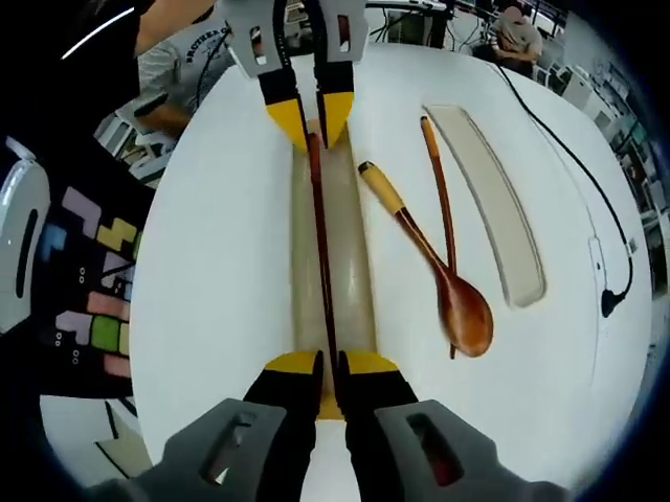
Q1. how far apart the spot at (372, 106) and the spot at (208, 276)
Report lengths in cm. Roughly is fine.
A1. 25

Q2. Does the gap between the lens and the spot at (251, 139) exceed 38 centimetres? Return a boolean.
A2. False

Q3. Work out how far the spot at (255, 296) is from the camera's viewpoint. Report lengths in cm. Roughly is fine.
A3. 16

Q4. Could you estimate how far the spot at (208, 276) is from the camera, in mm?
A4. 171

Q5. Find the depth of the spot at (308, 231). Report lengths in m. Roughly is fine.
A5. 0.16

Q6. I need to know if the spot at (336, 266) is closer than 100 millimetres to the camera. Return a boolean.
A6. False

